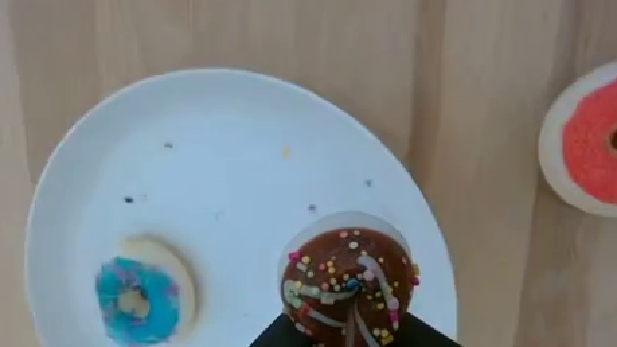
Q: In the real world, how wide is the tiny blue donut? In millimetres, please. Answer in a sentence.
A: I'd say 37 mm.
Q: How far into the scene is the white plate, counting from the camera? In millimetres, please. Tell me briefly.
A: About 183 mm from the camera.
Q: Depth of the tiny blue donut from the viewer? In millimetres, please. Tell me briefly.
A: Around 191 mm.
